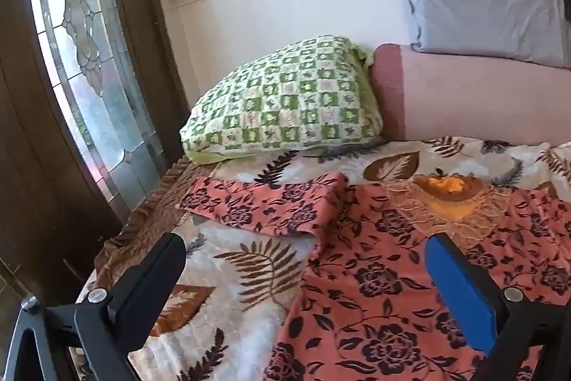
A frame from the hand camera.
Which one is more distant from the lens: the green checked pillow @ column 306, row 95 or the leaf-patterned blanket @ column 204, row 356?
The green checked pillow

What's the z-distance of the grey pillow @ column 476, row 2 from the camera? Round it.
Roughly 64 centimeters

